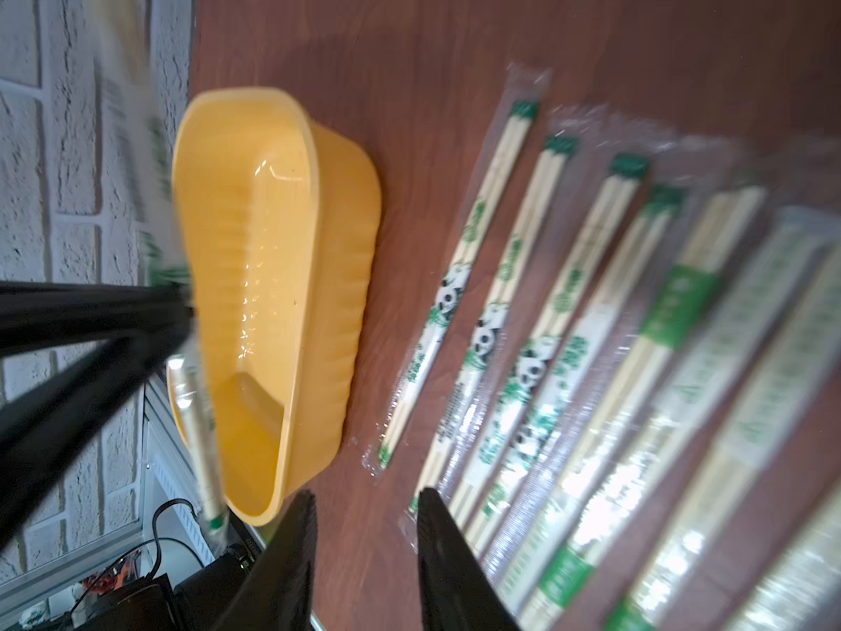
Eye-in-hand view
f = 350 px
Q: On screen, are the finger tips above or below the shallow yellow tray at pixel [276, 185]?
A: below
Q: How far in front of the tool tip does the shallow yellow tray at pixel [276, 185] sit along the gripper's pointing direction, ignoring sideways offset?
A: 21.5 cm
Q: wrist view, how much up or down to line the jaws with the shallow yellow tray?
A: 4.9 cm up
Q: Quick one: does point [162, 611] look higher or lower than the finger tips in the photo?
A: lower
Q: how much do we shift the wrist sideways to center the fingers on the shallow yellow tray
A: 7.6 cm to the left
